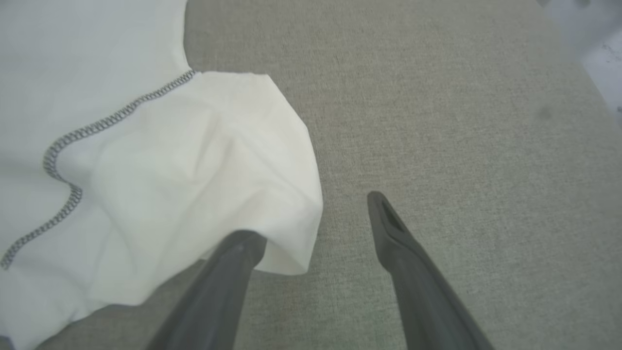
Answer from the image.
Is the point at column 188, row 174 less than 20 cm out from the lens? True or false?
true
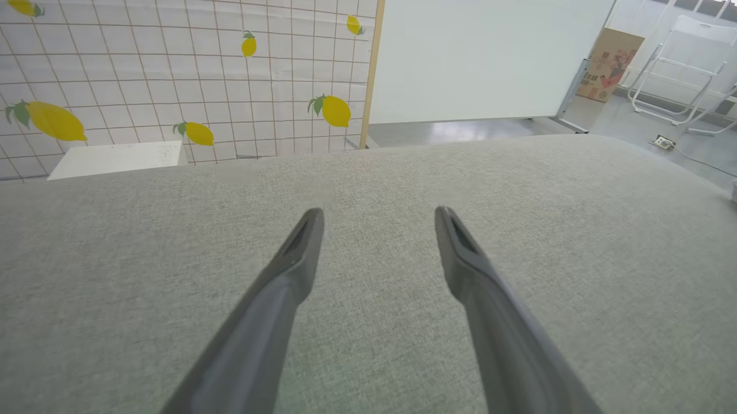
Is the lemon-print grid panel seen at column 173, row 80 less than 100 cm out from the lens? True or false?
true
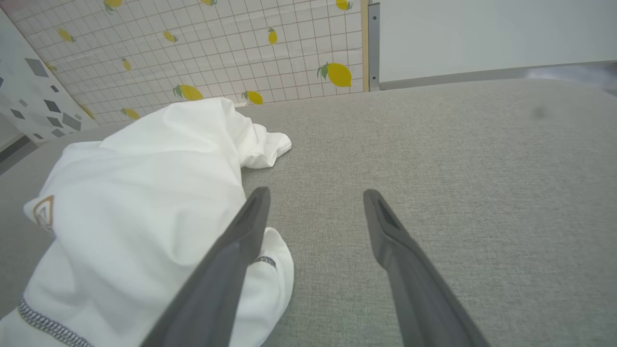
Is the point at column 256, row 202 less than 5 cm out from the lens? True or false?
false
